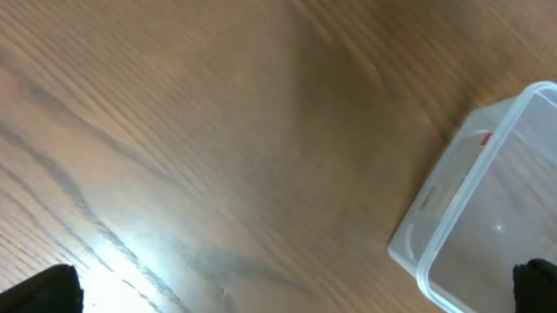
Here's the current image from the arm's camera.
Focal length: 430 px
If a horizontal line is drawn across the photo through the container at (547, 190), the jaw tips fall below it.
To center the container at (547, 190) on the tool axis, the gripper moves 233 mm right and 165 mm down.
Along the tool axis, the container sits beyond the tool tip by 281 mm.
